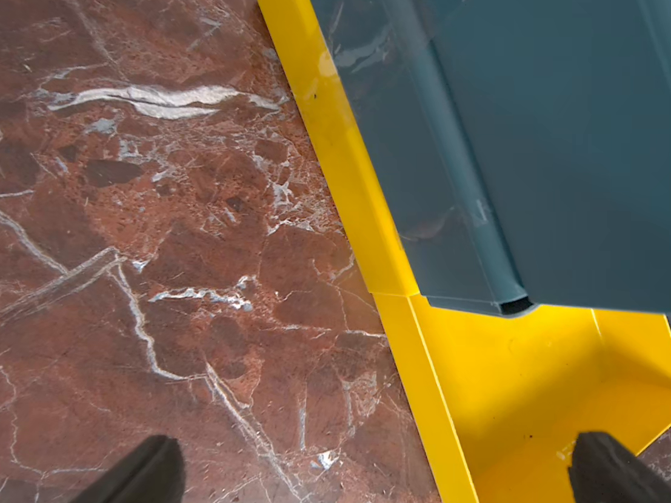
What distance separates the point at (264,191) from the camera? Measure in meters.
Around 0.27 m.
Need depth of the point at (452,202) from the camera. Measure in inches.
Around 6 in.
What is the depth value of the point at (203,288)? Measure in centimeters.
Around 25 cm.
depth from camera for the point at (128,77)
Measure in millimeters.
Around 248 mm.
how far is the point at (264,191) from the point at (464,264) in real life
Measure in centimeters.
Around 15 cm.
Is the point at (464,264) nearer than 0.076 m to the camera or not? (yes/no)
No.
